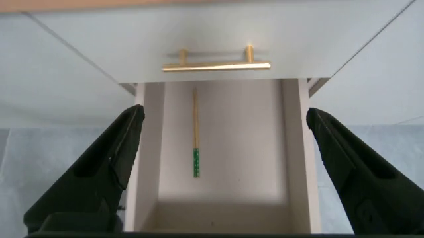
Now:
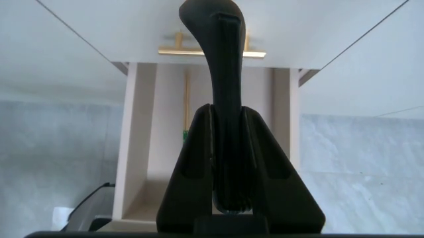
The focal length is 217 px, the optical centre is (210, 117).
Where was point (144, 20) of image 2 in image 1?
[147, 40]
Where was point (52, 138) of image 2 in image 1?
[66, 163]
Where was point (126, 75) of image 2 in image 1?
[134, 95]
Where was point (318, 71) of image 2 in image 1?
[328, 79]
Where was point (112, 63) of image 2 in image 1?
[120, 84]
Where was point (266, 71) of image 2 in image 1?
[273, 83]
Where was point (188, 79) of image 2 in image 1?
[196, 97]
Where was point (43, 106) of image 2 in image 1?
[58, 132]
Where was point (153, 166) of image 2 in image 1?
[163, 187]
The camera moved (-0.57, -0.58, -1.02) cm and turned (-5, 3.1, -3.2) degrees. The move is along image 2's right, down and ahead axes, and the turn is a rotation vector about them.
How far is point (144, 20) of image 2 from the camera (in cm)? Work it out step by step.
In image 1: (147, 40)
Lens distortion: small
With the camera's turn undone = (147, 40) rotated by (5, -3.1, 3.2) degrees = (137, 12)
Shift in y = 12 - 20 = -8 px, too small to triangulate
Depth by eye ≈ 29.3 cm
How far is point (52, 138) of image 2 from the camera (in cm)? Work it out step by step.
In image 1: (66, 163)
Lens distortion: small
With the camera's turn undone = (66, 163) rotated by (5, -3.1, 3.2) degrees = (49, 136)
Shift in x = 49 - 52 = -3 px, too small to triangulate
Depth by eye ≈ 100.3 cm
